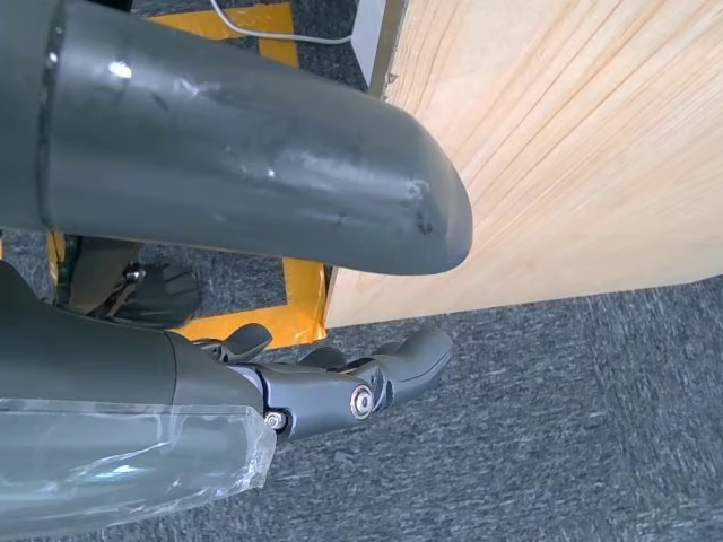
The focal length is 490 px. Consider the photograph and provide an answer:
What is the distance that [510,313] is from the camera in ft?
2.46

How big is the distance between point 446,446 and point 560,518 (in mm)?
182

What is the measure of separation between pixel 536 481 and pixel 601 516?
0.10 meters

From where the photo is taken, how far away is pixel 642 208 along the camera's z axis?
334 mm

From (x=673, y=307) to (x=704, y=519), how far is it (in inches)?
11.78

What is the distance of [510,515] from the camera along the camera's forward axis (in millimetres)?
681

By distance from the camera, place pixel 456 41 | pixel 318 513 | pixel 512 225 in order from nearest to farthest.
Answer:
1. pixel 456 41
2. pixel 512 225
3. pixel 318 513

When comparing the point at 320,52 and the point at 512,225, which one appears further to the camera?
the point at 320,52

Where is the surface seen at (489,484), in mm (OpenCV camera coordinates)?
(176, 297, 687)

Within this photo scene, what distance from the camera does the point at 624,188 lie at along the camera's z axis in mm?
287

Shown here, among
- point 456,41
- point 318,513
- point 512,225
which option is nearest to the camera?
point 456,41

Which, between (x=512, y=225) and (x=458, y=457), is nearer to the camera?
(x=512, y=225)

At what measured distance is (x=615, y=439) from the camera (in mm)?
724

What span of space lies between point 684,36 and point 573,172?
9.8cm

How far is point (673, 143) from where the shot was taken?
0.23 m

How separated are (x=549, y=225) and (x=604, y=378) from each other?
1.636 ft

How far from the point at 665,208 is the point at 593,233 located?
2.08 inches

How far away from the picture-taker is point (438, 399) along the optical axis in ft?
2.32

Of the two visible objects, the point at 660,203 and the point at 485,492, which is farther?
the point at 485,492

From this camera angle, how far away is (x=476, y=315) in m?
0.74

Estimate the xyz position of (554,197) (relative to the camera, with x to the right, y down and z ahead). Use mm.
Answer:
(108, -42, 285)

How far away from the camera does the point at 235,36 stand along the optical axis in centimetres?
80.0

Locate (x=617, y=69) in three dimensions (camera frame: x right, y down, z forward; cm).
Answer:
(8.3, -6.6, 16.7)
